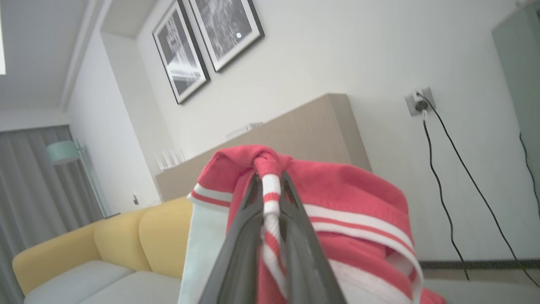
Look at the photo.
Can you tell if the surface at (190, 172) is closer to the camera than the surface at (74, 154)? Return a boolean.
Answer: True
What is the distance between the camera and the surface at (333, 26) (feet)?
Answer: 3.0 feet.
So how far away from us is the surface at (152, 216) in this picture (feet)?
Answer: 4.2 feet.
